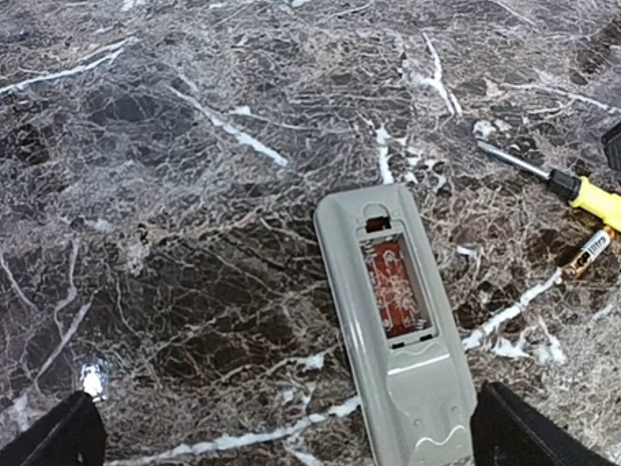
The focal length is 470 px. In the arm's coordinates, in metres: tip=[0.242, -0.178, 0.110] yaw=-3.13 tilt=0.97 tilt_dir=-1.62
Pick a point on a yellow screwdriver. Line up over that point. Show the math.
Yellow screwdriver: at (612, 209)
Going straight down, the gripper lands at: (268, 422)
Error right in the picture ≈ 0.198 m
Error up in the picture ≈ 0.093 m
Picture right, in the arm's axes = (cos(yaw), sin(yaw)) = (cos(-3.13), sin(-3.13)) = (-1.000, -0.012)
Picture up, in the arm's axes = (-sin(yaw), cos(yaw)) = (0.012, -1.000)
Move = error right × picture right + error up × picture up = 0.198 × (-1.000, -0.012) + 0.093 × (0.012, -1.000) = (-0.197, -0.095) m
Goal = tip + move = (0.242, -0.178) + (-0.197, -0.095) = (0.045, -0.273) m
Distance to move = √((-0.197)² + (-0.095)²) = 0.219 m
Lined up already (within 0.02 m)? 0.219 ≥ 0.02, so no
